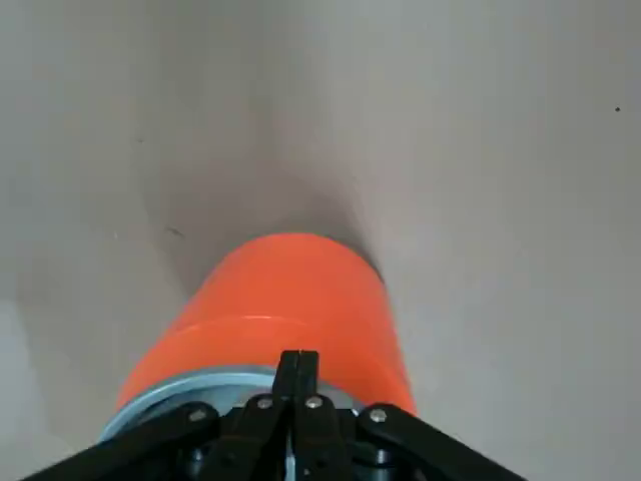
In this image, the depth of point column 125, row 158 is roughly 336 millimeters.
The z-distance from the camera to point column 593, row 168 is 329 millimeters.
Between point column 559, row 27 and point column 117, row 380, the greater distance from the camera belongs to point column 117, row 380.
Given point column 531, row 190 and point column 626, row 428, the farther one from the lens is point column 626, row 428.
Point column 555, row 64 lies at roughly 306 millimeters from the camera.
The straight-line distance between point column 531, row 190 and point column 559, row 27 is 127 millimeters.
